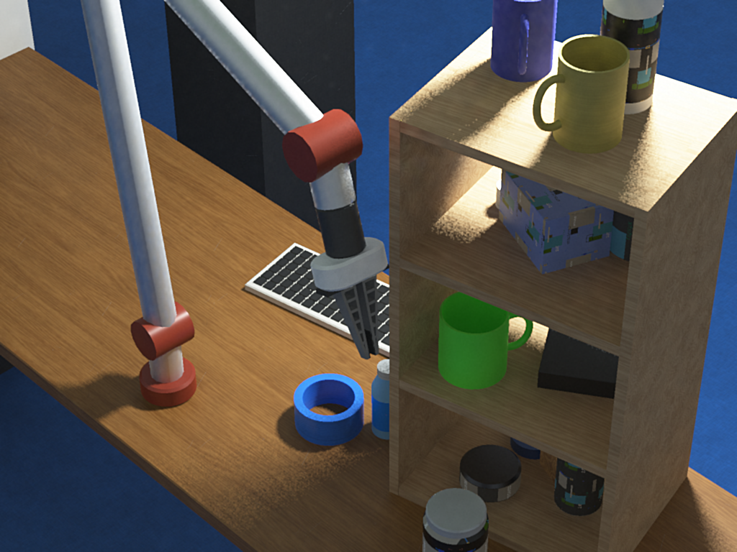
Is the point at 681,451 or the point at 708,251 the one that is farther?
the point at 681,451

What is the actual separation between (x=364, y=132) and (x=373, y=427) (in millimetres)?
1842

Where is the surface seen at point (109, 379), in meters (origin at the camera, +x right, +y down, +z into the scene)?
(-0.389, 0.155, 2.658)

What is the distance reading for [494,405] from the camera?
228.9 cm

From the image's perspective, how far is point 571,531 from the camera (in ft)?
7.86

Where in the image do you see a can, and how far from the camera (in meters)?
[490,472], 2.432 meters

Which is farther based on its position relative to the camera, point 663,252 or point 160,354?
point 160,354

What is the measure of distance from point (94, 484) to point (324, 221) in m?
1.51

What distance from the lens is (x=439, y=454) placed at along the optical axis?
2.51m

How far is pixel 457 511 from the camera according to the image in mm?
2250

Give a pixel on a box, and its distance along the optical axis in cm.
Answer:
[576,367], 230.1 cm

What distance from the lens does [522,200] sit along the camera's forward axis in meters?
2.17

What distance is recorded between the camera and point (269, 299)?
278.9 centimetres

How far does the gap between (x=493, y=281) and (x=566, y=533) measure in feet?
1.40

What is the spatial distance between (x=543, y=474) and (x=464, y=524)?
10.85 inches

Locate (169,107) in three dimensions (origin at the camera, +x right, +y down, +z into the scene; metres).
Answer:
(-0.493, -0.419, 4.401)

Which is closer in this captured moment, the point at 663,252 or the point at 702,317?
the point at 663,252

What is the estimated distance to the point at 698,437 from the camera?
11.459 ft

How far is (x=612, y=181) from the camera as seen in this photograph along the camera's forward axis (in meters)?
1.97
